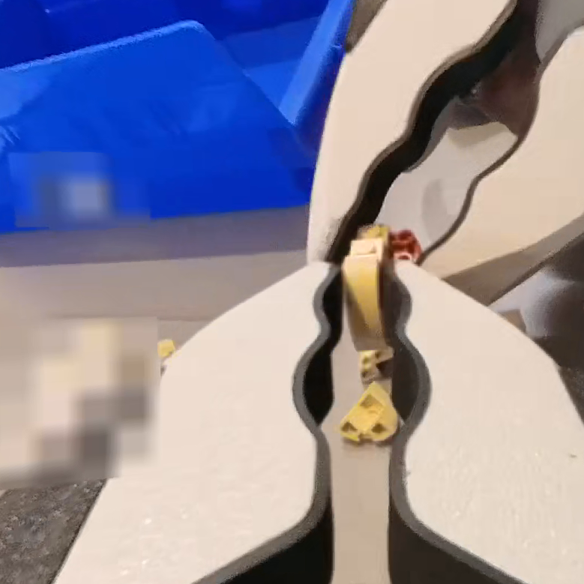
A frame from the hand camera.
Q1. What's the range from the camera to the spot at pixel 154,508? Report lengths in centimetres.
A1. about 7.3 centimetres

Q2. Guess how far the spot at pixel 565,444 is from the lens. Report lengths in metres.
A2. about 0.076 metres

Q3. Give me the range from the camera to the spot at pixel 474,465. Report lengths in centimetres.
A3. about 7.5 centimetres

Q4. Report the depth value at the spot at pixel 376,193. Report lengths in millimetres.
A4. about 154 millimetres

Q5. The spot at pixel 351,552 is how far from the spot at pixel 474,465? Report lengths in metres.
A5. about 0.125 metres

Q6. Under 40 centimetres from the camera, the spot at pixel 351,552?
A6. yes

